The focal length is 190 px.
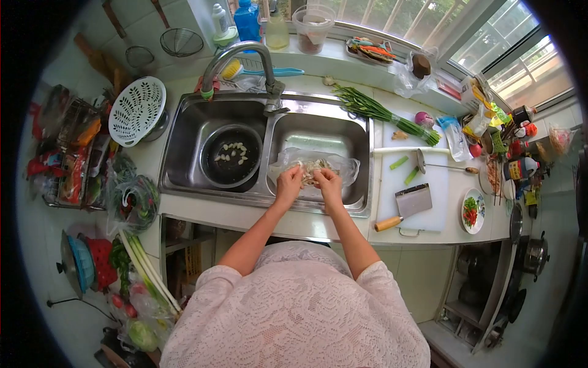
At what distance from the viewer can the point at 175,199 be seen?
571 millimetres

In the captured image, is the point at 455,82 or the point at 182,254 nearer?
the point at 455,82

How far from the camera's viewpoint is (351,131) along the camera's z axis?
692mm

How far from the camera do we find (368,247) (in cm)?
41.6

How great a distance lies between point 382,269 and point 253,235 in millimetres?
296

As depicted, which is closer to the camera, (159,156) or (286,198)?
(286,198)

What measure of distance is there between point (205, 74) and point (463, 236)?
102.4 cm

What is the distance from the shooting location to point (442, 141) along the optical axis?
0.608m

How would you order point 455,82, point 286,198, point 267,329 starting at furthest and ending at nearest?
point 455,82, point 286,198, point 267,329

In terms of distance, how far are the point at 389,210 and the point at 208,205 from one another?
2.015 feet

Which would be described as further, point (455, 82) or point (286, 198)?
point (455, 82)

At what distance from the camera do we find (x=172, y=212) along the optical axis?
56.9 cm

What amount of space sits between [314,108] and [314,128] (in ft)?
0.342

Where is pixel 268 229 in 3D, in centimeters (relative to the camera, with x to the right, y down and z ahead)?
(-8.3, 8.2, 42.3)

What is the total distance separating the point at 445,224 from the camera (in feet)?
1.932

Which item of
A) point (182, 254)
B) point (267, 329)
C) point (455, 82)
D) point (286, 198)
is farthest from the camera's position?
point (182, 254)

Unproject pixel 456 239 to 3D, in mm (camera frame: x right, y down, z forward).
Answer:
(630, 191, 577)

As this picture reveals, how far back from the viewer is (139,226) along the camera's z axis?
47.8 cm

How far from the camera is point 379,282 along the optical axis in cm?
33.9

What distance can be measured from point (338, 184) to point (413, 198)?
0.306 m

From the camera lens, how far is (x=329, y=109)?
640 mm

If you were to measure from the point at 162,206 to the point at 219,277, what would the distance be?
0.470m

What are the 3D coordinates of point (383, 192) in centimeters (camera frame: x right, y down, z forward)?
(26.2, -0.5, 58.8)
